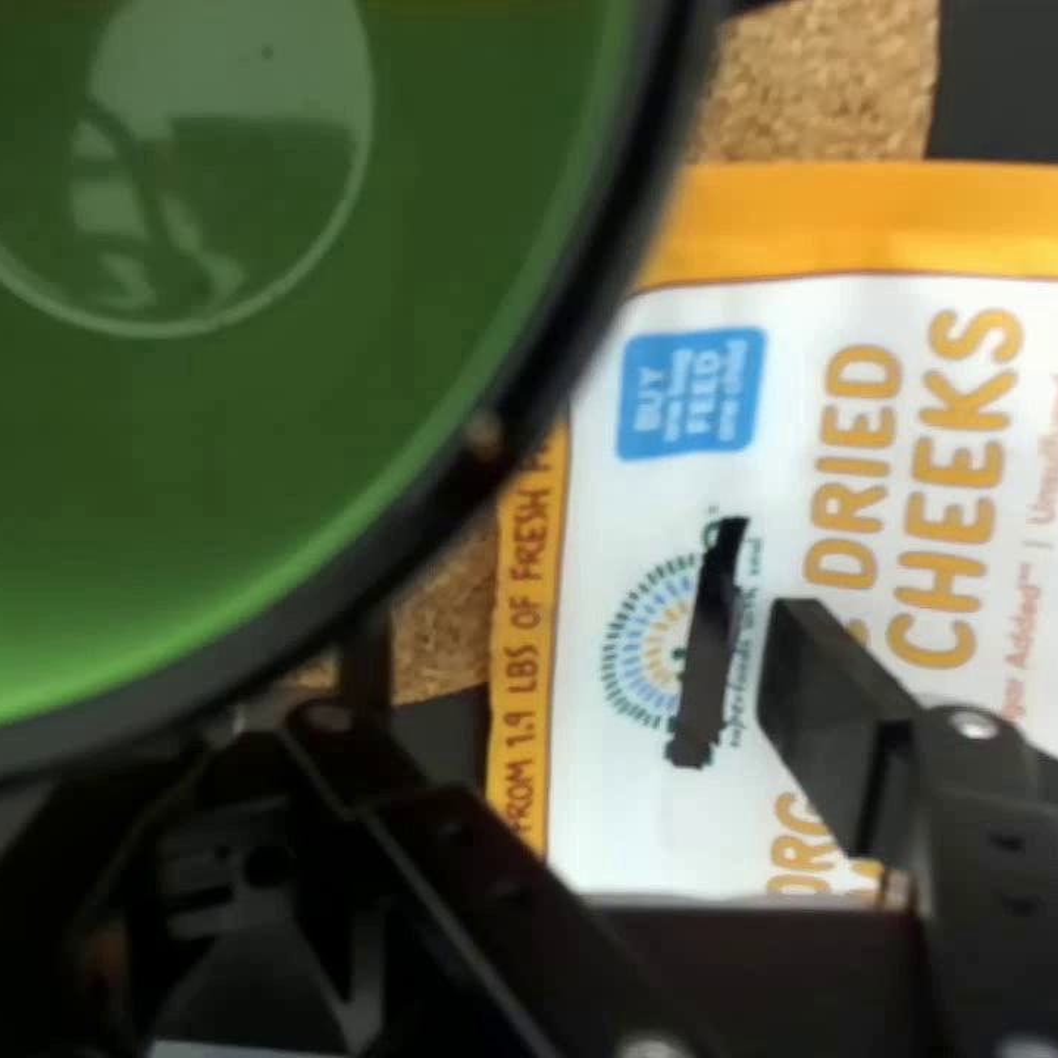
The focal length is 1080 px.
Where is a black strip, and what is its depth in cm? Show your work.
Pixel: (707, 660)
Endpoints: (688, 768), (737, 515)
Size in the image = sqrt((737 - 688)^2 + (768 - 515)^2) = 258 px
Physical size: about 4.2 cm
Depth = focal length * physical size / size in the image = 1080 * 4.2 / 258 = 17.6 cm
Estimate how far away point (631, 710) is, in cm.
17.3
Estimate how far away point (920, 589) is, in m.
0.167
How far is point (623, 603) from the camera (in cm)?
16.9
